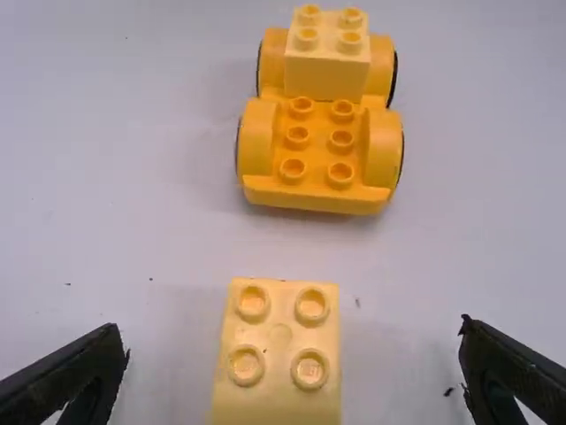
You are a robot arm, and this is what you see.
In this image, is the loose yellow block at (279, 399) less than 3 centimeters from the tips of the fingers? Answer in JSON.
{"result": true}
